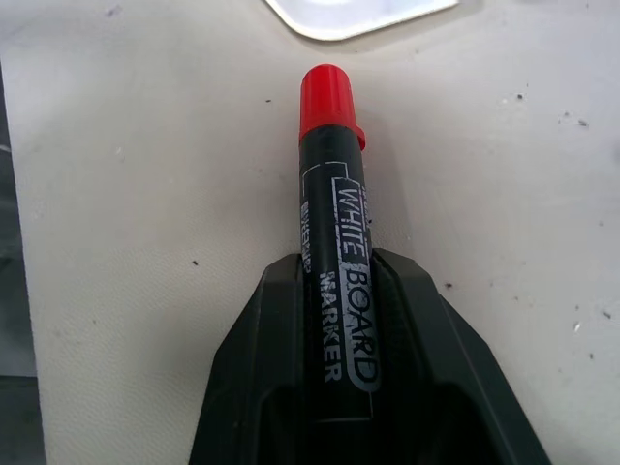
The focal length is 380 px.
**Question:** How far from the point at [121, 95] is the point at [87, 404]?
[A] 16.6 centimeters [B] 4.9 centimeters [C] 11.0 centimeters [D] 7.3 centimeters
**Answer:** [C] 11.0 centimeters

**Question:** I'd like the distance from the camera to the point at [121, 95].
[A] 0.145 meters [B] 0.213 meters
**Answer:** [A] 0.145 meters

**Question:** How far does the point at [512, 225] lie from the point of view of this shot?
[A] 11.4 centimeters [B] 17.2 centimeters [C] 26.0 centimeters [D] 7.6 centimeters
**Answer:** [A] 11.4 centimeters

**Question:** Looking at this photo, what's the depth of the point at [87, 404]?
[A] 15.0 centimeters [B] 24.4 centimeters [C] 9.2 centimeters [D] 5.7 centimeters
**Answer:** [C] 9.2 centimeters

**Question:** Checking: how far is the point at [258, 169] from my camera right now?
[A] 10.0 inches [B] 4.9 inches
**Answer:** [B] 4.9 inches

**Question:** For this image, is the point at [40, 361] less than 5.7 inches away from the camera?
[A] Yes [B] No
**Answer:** [A] Yes

